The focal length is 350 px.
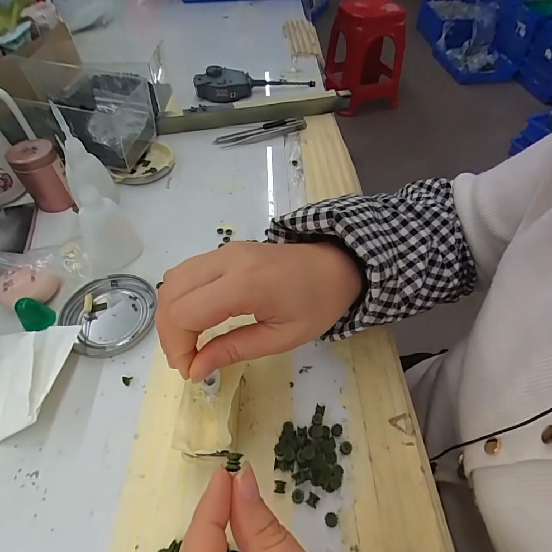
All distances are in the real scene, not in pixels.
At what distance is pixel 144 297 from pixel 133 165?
0.216 meters

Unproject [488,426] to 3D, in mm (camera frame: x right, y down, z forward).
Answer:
(130, 92, 217)

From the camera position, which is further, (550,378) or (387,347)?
(387,347)

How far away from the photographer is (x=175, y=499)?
8.63 inches

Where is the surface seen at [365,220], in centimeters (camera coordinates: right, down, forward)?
(5.7, -3.5, 22.4)

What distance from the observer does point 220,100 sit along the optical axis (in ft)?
1.785

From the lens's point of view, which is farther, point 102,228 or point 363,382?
point 102,228

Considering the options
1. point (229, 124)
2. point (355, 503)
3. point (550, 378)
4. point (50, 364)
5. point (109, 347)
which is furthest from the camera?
point (229, 124)

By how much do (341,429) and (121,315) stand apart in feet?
0.668

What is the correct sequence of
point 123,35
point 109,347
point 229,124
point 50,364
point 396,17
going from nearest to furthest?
1. point 50,364
2. point 109,347
3. point 229,124
4. point 123,35
5. point 396,17

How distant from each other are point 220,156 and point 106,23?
2.043ft

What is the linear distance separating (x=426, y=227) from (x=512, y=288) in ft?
0.282

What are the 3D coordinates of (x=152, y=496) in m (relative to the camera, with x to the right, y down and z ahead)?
(-0.078, 0.140, 0.222)

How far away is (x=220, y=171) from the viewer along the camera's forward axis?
0.432 metres

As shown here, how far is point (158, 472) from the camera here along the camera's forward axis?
0.230 metres

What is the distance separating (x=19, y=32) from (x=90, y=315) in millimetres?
450

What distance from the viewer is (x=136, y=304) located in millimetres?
312

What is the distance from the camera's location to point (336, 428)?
0.246 meters

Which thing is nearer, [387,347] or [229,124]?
[387,347]

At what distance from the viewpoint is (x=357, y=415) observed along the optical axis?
25.3 centimetres

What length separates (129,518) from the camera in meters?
0.216

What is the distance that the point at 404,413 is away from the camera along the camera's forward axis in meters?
0.254

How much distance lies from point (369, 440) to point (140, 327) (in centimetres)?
19.9
